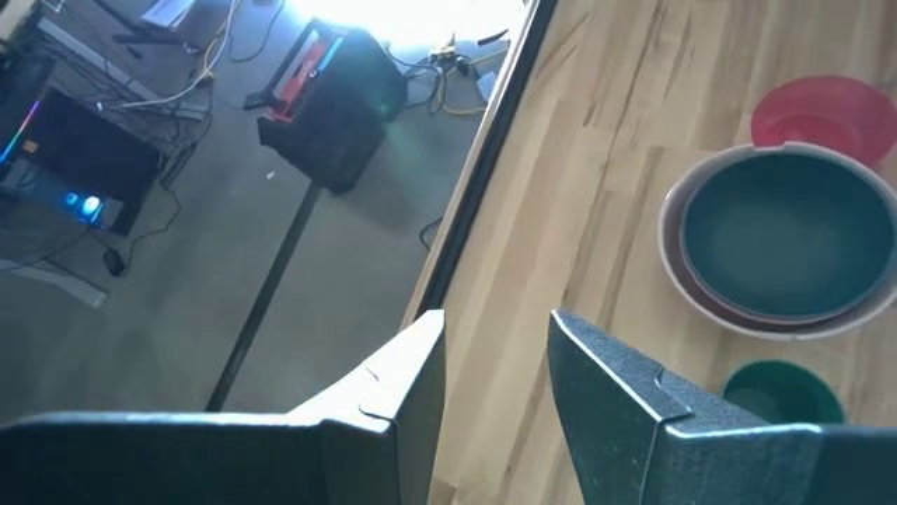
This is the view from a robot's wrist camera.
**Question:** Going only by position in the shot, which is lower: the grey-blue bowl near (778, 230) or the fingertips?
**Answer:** the fingertips

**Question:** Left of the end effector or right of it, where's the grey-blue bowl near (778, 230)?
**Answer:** right

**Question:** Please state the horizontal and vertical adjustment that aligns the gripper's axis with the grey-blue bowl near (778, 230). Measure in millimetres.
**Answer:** right 288 mm, then down 62 mm

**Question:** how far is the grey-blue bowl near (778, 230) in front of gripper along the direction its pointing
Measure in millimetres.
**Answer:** 300 mm

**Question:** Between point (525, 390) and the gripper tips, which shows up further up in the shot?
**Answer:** the gripper tips

